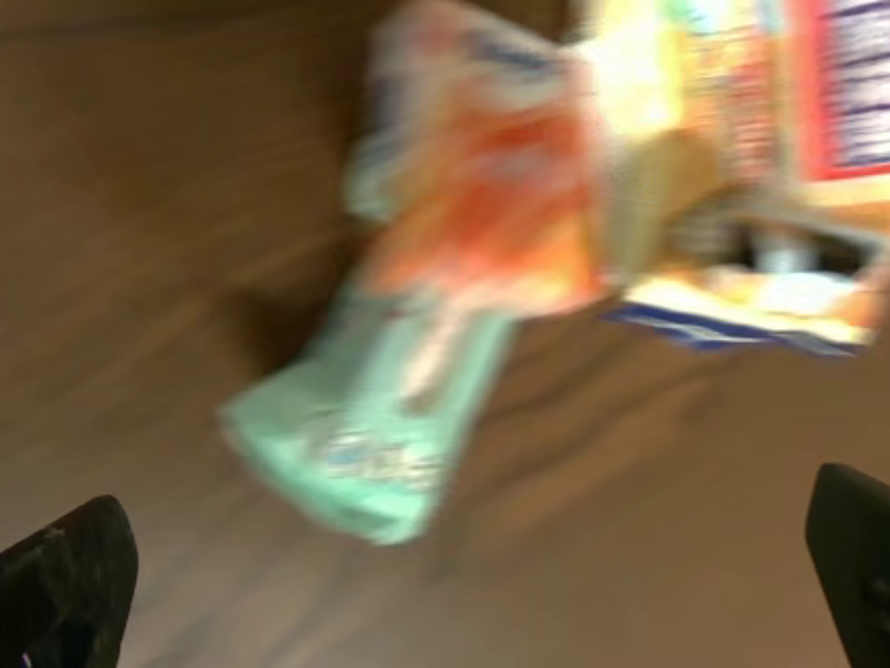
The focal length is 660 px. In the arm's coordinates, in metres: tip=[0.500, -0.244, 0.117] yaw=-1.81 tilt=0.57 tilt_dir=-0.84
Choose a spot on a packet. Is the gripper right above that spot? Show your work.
Packet: pixel (473, 159)
Spot straight below the gripper: (322, 418)
Offset right in the image ≈ 0.021 m
Offset up in the image ≈ 0.068 m
Image right, in the arm's axes = (cos(yaw), sin(yaw)) = (cos(-1.81), sin(-1.81)) = (-0.237, -0.972)
Image up, in the arm's axes = (-sin(yaw), cos(yaw)) = (0.972, -0.237)
Move = offset right × image right + offset up × image up = 0.021 × (-0.237, -0.972) + 0.068 × (0.972, -0.237) = (0.061, -0.037) m
Goal = tip + move = (0.500, -0.244) + (0.061, -0.037) = (0.561, -0.281) m
Length of the move = √(0.061² + (-0.037)²) = 0.071 m
Lined up (within 0.02 m)? 0.071 ≥ 0.02, so no
